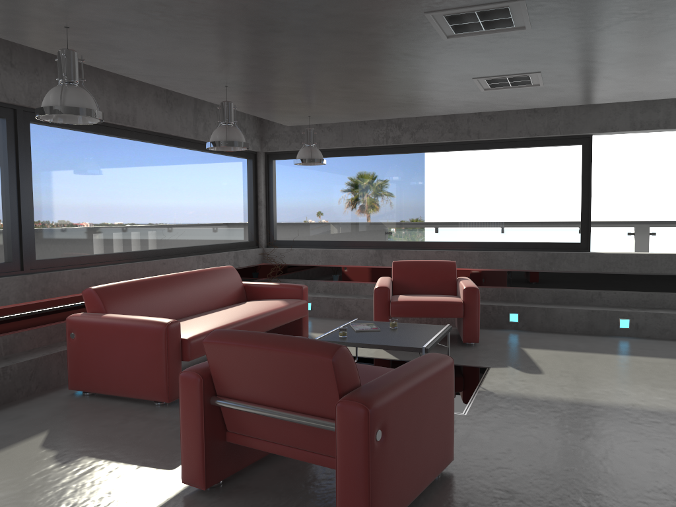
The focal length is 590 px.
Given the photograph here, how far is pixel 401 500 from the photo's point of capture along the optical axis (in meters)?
2.77

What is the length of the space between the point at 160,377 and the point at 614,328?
5.31 meters

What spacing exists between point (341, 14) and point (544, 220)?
522 cm

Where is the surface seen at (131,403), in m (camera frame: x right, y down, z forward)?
(-1.64, 1.19, 4.63)

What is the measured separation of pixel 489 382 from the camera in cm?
511

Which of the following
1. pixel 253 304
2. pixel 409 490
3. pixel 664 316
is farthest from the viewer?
pixel 664 316

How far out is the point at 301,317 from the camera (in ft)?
21.4

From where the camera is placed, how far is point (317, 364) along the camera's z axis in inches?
104

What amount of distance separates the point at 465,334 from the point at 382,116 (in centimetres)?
273

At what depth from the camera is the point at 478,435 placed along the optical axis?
3.89 metres

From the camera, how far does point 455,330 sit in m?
7.41

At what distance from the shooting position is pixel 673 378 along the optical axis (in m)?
5.18

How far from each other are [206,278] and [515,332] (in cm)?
380

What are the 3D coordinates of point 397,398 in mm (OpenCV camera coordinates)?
(277, 672, 2713)

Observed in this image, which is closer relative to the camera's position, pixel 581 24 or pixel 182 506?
pixel 182 506

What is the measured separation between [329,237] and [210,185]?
1968mm

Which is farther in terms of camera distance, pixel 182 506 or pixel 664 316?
pixel 664 316

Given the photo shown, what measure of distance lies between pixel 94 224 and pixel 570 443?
4.90 metres

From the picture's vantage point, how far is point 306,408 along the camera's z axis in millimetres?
2790

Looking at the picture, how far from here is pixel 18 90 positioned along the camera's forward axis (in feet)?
16.6

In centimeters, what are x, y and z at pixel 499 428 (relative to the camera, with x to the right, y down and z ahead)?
(111, 120, 402)

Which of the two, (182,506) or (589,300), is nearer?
(182,506)

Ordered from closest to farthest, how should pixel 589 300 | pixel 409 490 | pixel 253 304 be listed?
pixel 409 490, pixel 253 304, pixel 589 300
